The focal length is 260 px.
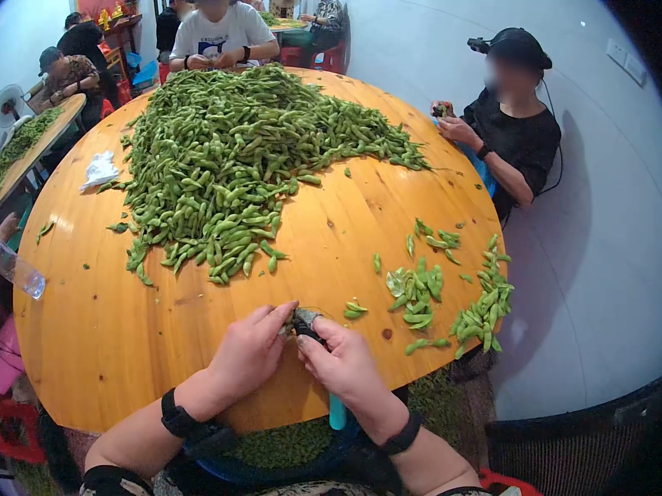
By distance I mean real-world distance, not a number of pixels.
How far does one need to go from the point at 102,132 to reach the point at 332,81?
86.1 centimetres

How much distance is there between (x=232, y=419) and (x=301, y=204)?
36.4cm

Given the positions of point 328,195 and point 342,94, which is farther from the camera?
point 342,94

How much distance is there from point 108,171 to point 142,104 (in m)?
0.432

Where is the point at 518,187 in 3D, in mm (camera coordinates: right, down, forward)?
(640, -201, 672)

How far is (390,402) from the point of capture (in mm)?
234

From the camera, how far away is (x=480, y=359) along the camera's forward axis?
1118mm

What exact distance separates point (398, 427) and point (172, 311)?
34.3 cm

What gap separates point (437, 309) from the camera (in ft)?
1.268

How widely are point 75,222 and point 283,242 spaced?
49.9 cm

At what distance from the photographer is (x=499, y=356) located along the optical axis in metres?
1.116

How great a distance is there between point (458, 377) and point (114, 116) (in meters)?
1.927

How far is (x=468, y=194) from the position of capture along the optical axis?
567mm

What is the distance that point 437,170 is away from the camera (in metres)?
0.592

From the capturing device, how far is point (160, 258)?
0.351 m

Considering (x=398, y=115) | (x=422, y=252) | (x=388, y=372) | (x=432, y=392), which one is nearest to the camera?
(x=388, y=372)

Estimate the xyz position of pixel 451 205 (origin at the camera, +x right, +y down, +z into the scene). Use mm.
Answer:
(276, -96, 529)

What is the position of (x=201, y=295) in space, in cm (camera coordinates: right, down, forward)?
(-19.1, 7.1, 33.6)

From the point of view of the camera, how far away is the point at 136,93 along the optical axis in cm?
227.1

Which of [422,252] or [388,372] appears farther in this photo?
[422,252]

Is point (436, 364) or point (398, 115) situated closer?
point (436, 364)

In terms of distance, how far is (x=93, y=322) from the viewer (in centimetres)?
27.0

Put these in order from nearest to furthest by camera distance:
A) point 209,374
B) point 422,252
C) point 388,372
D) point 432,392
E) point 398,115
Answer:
point 209,374 < point 388,372 < point 422,252 < point 398,115 < point 432,392
